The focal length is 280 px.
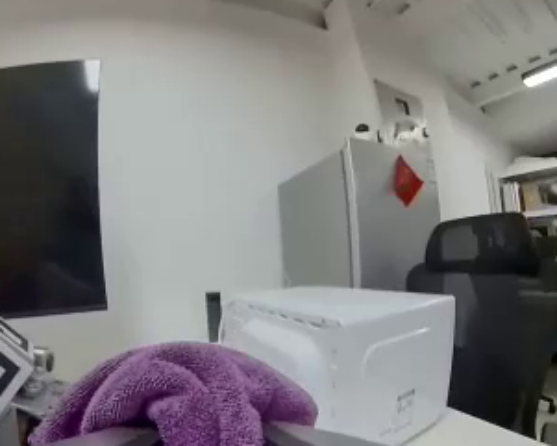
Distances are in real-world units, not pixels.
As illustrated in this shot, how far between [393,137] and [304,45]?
0.855 meters

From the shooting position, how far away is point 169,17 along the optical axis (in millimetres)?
1393

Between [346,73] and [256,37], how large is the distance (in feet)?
2.017

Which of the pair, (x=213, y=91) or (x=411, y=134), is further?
(x=411, y=134)

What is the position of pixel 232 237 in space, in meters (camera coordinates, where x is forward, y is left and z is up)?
(1.339, 0.221, -0.069)

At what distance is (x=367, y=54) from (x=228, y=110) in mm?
1025

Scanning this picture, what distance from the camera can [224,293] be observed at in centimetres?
127.1

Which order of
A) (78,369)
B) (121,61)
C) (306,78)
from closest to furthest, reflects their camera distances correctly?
(78,369)
(121,61)
(306,78)

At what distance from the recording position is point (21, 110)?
0.530 meters

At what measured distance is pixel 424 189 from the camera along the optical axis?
1170 millimetres

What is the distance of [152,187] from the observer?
1192 mm

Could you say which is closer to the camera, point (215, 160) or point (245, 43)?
point (215, 160)

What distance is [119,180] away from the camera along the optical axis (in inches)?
44.26

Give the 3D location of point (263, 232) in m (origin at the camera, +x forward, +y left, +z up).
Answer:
(1.427, 0.074, -0.046)

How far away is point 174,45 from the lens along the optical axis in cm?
137.8

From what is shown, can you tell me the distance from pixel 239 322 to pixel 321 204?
2.197 feet

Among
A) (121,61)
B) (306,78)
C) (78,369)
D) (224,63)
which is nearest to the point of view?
(78,369)

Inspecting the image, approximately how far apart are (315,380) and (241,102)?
4.793 ft

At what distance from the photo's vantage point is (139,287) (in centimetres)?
108.2

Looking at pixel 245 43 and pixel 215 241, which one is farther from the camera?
pixel 245 43

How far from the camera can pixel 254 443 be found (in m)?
0.075

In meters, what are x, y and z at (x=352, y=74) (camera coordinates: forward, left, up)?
(1.774, -0.493, 0.955)

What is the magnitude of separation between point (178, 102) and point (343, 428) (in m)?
1.466
